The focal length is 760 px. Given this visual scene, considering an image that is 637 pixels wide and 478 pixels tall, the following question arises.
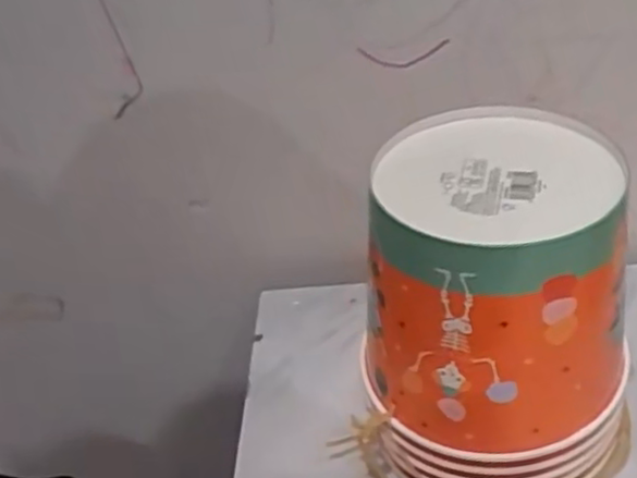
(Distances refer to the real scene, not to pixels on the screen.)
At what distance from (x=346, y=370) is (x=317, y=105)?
18.9 centimetres

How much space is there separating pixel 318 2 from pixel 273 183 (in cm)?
14.2

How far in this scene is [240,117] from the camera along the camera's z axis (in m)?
0.551

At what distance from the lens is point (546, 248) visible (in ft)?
1.095

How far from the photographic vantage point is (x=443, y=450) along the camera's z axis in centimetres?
41.0

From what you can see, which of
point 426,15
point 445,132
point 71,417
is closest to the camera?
point 445,132

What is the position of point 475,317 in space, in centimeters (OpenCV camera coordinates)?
(7.5, 3.8, 35.6)

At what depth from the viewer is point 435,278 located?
0.356 meters

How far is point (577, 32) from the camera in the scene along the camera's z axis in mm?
491

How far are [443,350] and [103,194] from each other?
13.55 inches

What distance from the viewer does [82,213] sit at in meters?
0.628

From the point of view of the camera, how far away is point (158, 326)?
0.700 meters

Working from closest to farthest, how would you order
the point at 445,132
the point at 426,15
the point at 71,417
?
the point at 445,132 < the point at 426,15 < the point at 71,417

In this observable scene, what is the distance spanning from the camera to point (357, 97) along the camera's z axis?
1.746 feet

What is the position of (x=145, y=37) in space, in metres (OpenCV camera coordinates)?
(-0.114, -0.133, 0.528)

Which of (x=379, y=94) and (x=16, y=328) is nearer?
(x=379, y=94)

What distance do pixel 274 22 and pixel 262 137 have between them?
85 mm

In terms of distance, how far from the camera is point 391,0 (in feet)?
1.621

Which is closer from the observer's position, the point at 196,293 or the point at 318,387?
the point at 318,387

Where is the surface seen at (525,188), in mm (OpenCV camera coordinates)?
(107, -26, 387)

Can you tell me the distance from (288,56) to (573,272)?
10.35 inches

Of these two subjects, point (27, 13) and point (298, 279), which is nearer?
point (27, 13)

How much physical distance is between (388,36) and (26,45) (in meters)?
0.245
